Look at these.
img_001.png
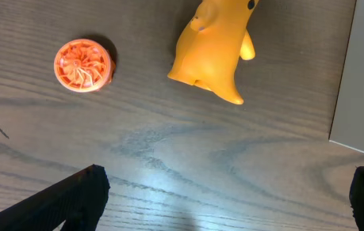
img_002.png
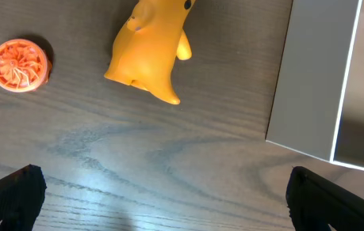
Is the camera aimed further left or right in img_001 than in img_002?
left
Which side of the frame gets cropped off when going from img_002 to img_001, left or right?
right
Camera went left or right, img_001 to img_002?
right
